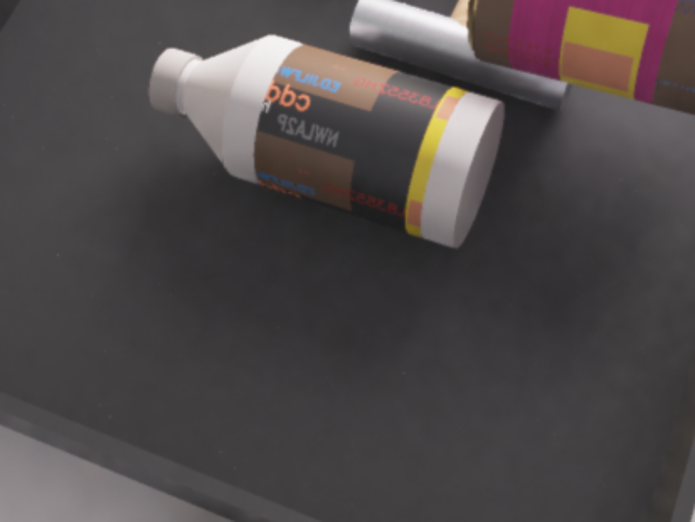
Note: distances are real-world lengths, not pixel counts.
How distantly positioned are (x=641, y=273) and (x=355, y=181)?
13.7cm

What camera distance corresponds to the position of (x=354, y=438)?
0.434 m

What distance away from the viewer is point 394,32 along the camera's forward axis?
19.19 inches

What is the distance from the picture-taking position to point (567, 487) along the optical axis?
416 mm

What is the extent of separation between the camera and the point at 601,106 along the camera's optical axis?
48.6 cm

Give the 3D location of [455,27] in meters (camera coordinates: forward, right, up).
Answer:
(0.482, 0.052, 0.112)

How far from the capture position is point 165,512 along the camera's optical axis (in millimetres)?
433

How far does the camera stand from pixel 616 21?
0.397 m

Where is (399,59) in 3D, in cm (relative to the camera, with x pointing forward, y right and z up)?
(49.9, 2.6, 10.0)

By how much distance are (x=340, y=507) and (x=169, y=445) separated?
81mm

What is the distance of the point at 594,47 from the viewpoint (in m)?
0.406

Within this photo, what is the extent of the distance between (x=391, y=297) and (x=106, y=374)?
13.4 cm

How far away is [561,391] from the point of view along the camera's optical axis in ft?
1.419

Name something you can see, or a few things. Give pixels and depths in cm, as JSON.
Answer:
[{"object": "bottle", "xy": [340, 132], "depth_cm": 42.2}, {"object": "can", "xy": [613, 0], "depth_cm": 39.5}]
